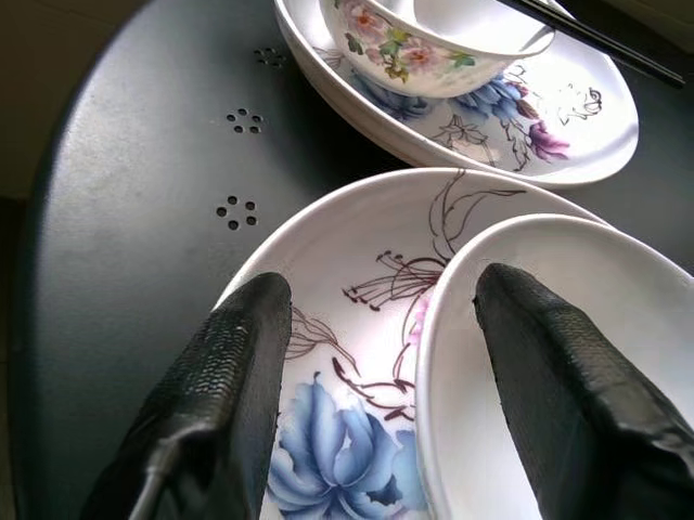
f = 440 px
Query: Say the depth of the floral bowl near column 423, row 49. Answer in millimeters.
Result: 181 millimeters
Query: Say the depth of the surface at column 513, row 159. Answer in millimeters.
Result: 234 millimeters
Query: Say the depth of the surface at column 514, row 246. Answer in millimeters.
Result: 139 millimeters
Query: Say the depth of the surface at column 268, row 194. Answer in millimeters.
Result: 180 millimeters
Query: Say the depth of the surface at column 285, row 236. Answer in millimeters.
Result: 126 millimeters
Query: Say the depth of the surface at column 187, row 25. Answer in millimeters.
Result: 216 millimeters
